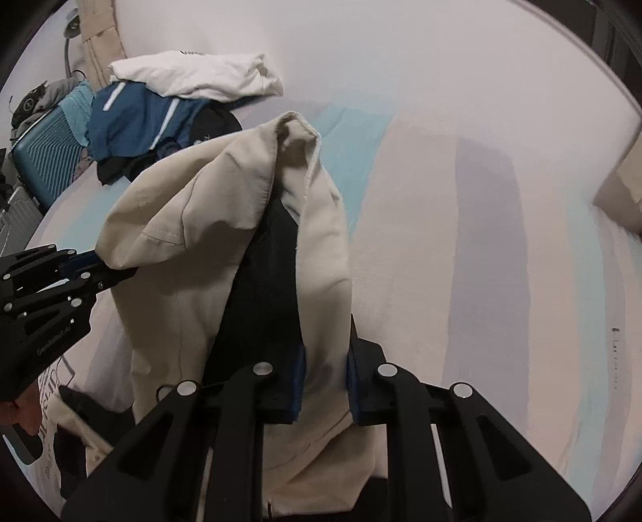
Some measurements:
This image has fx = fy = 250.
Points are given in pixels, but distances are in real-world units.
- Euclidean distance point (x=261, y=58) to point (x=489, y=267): 64.6 cm
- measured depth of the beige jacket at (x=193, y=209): 10.6 cm
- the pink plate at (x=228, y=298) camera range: not in this picture
